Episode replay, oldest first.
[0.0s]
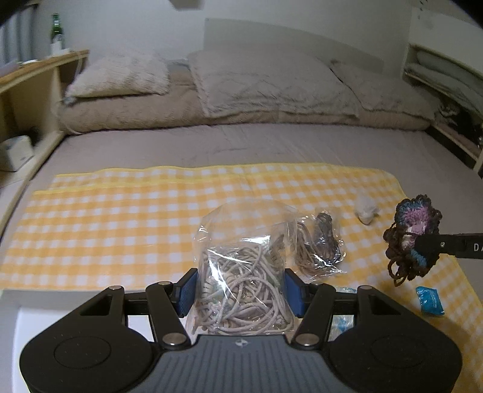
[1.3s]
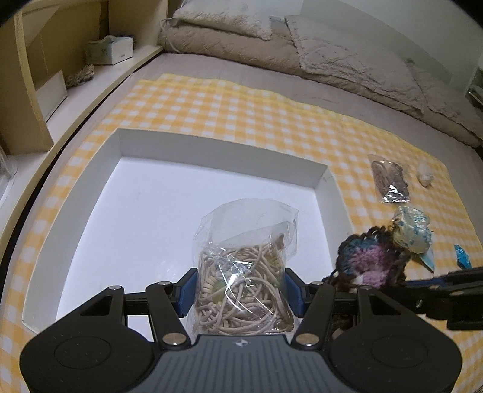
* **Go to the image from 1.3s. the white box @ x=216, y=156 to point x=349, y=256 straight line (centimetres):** 22.3
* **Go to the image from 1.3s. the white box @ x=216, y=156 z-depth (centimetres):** 30.4
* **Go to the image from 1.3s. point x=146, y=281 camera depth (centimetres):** 20.4
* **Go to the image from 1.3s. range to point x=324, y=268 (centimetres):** 26.2
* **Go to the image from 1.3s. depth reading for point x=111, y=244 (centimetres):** 21.6
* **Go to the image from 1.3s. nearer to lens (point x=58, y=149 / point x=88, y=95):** point x=58, y=149
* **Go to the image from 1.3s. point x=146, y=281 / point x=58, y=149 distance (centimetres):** 28.3
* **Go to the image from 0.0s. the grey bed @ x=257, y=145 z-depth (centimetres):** 63.3
